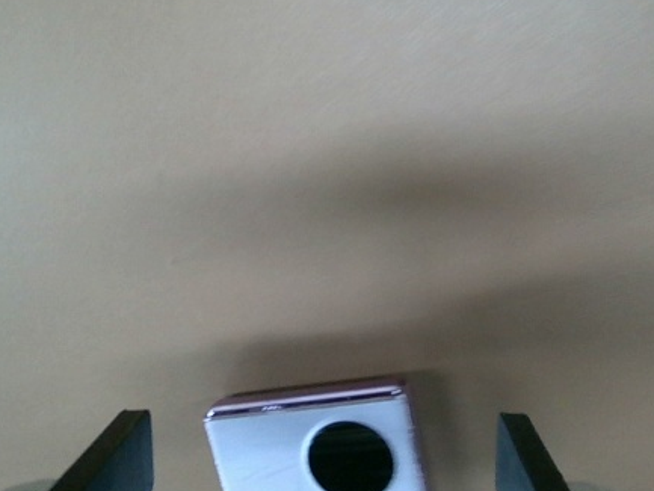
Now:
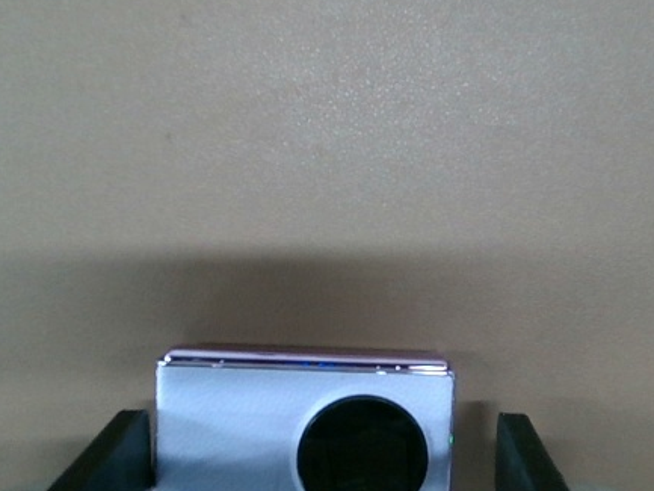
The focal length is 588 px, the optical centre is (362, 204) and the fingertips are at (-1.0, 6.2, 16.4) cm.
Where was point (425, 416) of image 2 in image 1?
[386, 429]
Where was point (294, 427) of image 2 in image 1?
[301, 447]
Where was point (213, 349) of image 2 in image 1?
[238, 401]
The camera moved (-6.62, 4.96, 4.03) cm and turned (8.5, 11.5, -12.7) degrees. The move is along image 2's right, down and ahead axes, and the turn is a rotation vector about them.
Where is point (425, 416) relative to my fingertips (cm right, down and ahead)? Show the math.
In image 1: (386, 429)
Lens distortion: small
With the camera's turn undone = (386, 429) rotated by (-8.5, -11.5, 12.7) degrees = (200, 528)
Parallax in x = 200 − 425 = -225 px
Pixels from centre = 200 − 362 = -162 px
Depth = (focal length × move right − pixels from centre × move ahead) ÷ parallax = (588 × (-6.62) − (-162) × 4.03) ÷ (-225) = (-3892.56 − (-652.86)) ÷ (-225) = -3239.7 ÷ (-225) = 14.4 cm
Right of the camera = (x − centre x) × depth ÷ focal length = (425 − 362) × 14.4 ÷ 588 = 1.5 cm
Down from the camera = (y − centre y) × depth ÷ focal length = (416 − 204) × 14.4 ÷ 588 = 5.2 cm
Offset = (right, down, depth) − fingertips = (1.5, 5.2, 14.4) − (-1.0, 6.2, 16.4) = (2.5, -1.0, -2.0) cm
Between the fingers? maybe
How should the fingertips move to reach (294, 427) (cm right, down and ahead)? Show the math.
In image 1: (301, 447)
Lens distortion: small
With the camera's turn undone = (301, 447) rotated by (-8.5, -11.5, 12.7) degrees = (98, 536)
Parallax in x = 98 − 294 = -196 px
Pixels from centre = 98 − 362 = -264 px
Depth = (focal length × move right − pixels from centre × move ahead) ÷ parallax = (588 × (-6.62) − (-264) × 4.03) ÷ (-196) = (-3892.56 − (-1063.92)) ÷ (-196) = -2828.64 ÷ (-196) = 14.4 cm
Right of the camera = (x − centre x) × depth ÷ focal length = (294 − 362) × 14.4 ÷ 588 = -1.7 cm
Down from the camera = (y − centre y) × depth ÷ focal length = (427 − 204) × 14.4 ÷ 588 = 5.5 cm
Offset = (right, down, depth) − fingertips = (-1.7, 5.5, 14.4) − (-1.0, 6.2, 16.4) = (-0.7, -0.7, -2.0) cm
Between the fingers? yes
